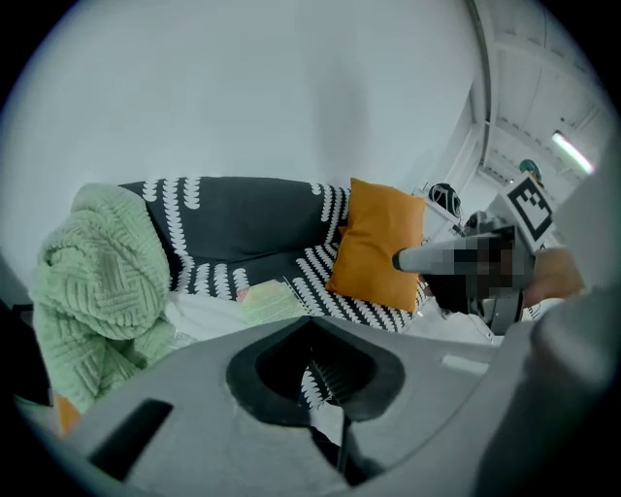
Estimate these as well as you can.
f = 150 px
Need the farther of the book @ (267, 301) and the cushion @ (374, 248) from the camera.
The cushion
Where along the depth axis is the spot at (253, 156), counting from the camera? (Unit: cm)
About 43.8 cm
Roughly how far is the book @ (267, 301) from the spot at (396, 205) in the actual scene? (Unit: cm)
About 59.1 cm
